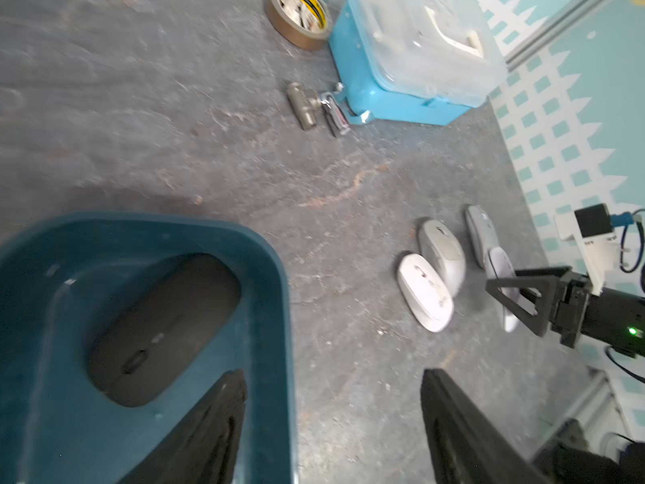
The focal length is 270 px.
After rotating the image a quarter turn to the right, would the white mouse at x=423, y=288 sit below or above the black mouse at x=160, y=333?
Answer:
below
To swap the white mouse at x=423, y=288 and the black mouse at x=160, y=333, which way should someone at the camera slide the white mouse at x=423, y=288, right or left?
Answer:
left
